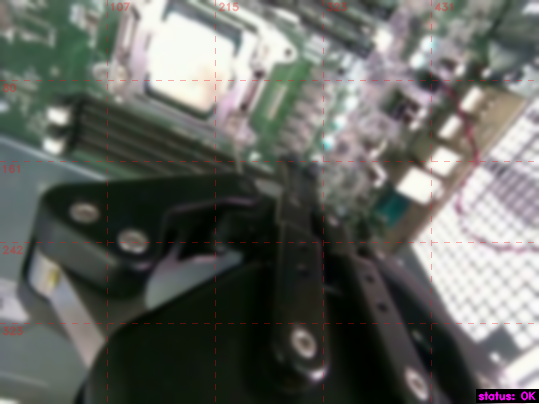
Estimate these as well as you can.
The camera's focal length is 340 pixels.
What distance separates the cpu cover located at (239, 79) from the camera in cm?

18.9 centimetres

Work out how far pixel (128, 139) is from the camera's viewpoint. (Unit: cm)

21.1 centimetres

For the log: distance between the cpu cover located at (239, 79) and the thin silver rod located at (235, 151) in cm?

4.5 centimetres

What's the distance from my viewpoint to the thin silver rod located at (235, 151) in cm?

21.4 centimetres

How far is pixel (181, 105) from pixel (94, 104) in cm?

5.2 centimetres

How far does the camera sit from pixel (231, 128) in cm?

20.6 centimetres

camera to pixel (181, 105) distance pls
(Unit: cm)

19.9 centimetres

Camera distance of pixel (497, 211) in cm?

15.9 centimetres

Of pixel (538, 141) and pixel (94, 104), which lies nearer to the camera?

pixel (538, 141)

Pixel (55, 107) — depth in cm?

19.0 centimetres

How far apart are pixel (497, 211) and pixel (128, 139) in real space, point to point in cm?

21.0 centimetres

